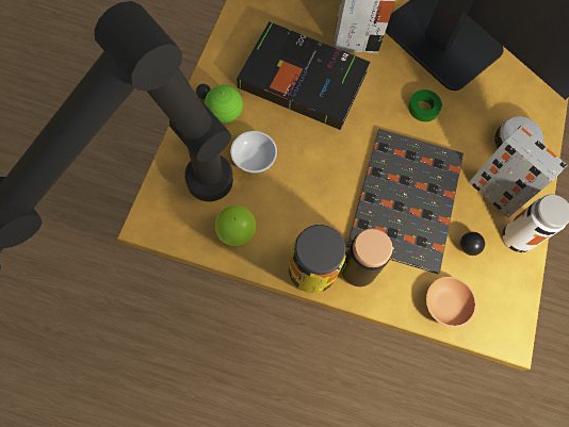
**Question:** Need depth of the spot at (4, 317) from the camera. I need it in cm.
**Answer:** 182.8 cm

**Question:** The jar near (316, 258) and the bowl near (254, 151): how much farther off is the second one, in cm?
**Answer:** 19.8 cm

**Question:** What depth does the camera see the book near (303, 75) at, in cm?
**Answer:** 106.0 cm

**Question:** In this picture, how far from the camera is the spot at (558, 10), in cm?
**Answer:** 88.4 cm

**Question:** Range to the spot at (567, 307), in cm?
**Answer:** 192.4 cm

